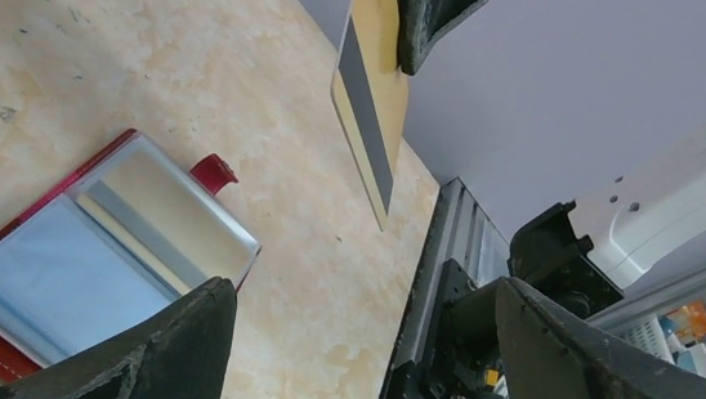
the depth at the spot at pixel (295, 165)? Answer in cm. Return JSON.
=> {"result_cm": 45.1}
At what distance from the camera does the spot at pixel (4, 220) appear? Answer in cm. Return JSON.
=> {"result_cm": 23.6}
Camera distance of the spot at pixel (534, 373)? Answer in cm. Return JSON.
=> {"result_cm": 11.1}
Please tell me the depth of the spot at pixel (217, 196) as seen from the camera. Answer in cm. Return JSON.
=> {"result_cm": 35.4}
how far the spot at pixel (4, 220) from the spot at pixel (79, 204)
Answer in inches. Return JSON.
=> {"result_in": 1.2}
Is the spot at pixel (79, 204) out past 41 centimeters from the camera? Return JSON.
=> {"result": false}
